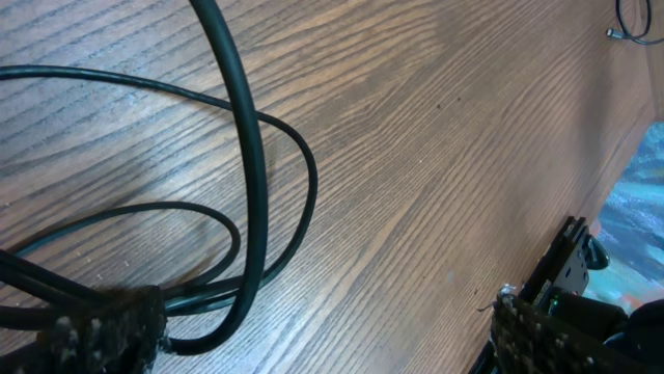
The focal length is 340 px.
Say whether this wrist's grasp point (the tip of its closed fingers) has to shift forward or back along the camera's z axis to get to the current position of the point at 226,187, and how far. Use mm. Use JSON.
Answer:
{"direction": "forward", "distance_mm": 109}

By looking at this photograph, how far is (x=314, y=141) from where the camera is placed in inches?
9.33

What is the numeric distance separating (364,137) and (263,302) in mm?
140

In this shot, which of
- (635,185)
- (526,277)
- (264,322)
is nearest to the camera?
(264,322)

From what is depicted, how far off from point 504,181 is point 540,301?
14.0cm

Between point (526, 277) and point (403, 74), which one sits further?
point (526, 277)

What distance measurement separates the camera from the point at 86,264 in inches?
6.60

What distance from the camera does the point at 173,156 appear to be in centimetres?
18.8

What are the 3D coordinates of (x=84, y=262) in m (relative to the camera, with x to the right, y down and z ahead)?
(-0.124, 0.037, 0.167)

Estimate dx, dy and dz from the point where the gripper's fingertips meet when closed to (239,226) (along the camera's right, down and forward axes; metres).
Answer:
(-0.057, -0.009, 0.114)

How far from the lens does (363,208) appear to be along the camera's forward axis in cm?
26.4

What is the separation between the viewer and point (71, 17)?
0.524 feet

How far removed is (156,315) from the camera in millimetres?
91

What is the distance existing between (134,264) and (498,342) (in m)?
0.175

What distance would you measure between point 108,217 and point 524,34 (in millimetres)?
439

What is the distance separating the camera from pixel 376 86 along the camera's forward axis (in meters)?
0.265

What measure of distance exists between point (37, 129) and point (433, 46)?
0.286 m

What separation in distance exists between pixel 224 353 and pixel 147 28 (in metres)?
0.193

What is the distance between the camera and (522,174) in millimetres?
394

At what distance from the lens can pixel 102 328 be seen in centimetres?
7.0

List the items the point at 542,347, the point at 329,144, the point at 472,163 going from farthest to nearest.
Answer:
1. the point at 472,163
2. the point at 329,144
3. the point at 542,347

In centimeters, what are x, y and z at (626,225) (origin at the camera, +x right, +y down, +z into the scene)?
(74.0, 9.6, 84.2)

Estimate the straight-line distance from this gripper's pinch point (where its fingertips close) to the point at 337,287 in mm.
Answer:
164

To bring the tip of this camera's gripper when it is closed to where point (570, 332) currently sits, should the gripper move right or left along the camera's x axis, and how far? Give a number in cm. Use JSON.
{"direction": "right", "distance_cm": 5.0}

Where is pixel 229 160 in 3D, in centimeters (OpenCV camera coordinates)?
(-6.3, -1.7, 20.5)

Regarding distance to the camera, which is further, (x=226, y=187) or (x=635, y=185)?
(x=635, y=185)

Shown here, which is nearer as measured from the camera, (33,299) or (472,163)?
(33,299)
